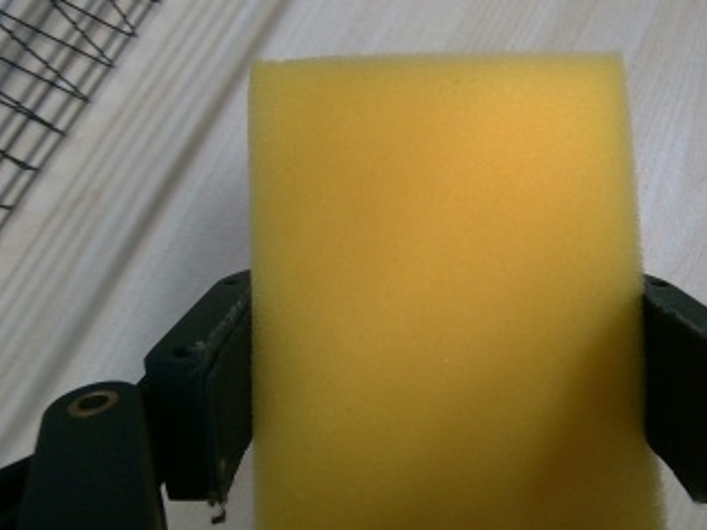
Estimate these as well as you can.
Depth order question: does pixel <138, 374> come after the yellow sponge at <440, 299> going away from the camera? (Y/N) Y
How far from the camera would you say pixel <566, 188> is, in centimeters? 7.7
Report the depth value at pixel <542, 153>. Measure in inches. 3.0
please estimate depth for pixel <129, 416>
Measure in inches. 2.5
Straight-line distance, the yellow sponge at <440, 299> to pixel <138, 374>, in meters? 0.109
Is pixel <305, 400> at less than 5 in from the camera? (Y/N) Y
